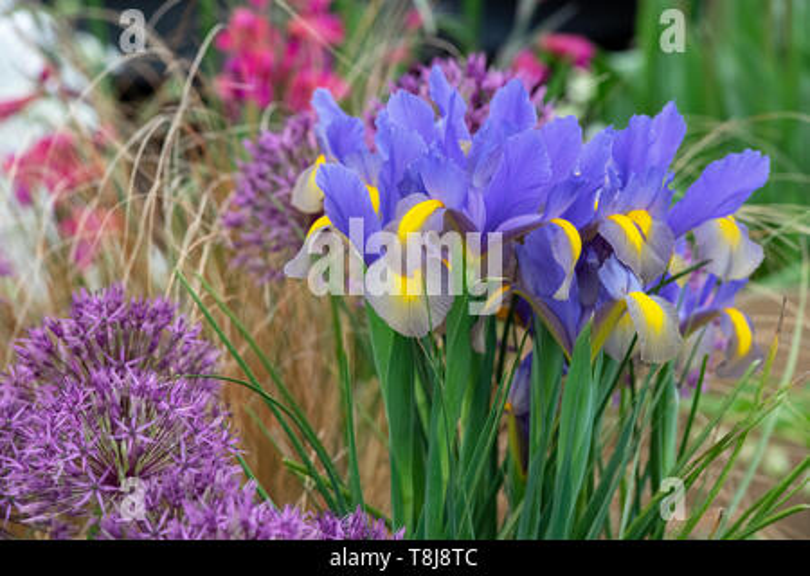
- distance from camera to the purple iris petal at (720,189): 54.4 cm
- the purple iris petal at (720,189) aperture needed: 1.8 cm
